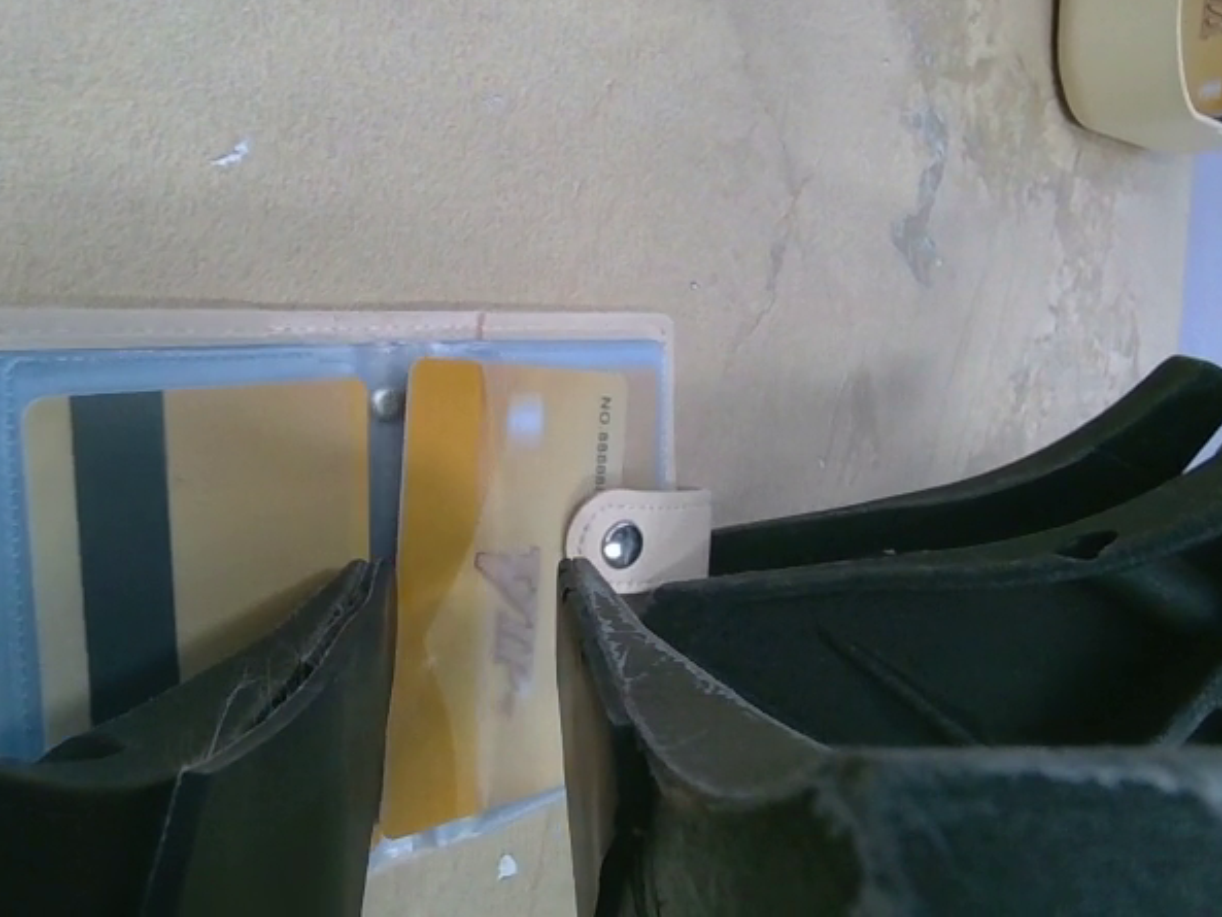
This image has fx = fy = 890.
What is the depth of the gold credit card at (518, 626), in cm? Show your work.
True size ~ 8.9 cm
Edge pixels: (508, 801), (535, 367)
Size in pixels = sqrt((535 - 508)**2 + (801 - 367)**2) = 435 px
Distance from the camera = focal length * true size / size in pixels = 890 * 8.9 / 435 = 18.2 cm
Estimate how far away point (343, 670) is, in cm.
9.9
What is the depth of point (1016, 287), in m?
0.349
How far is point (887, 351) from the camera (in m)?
0.283
